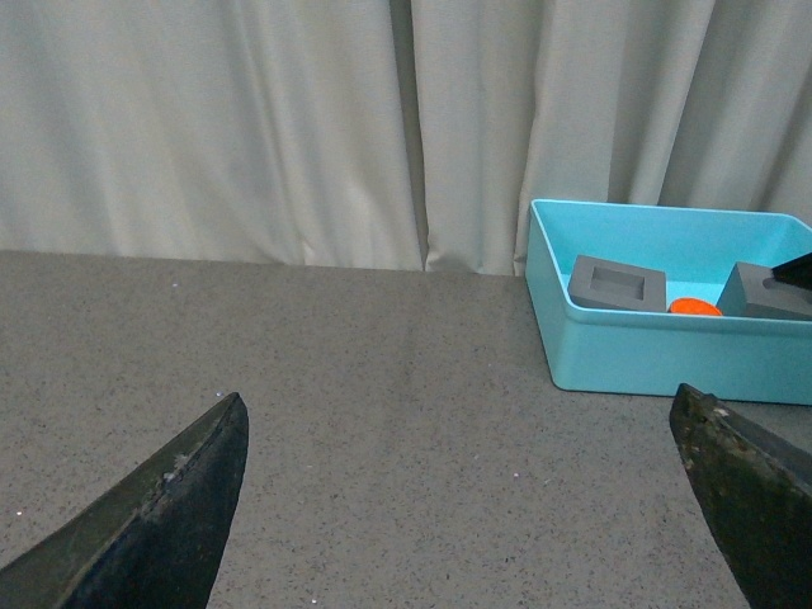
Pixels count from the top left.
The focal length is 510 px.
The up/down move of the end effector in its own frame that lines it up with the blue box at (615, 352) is 19 cm down.
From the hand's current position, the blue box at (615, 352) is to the right.
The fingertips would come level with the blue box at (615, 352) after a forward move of 30 cm.
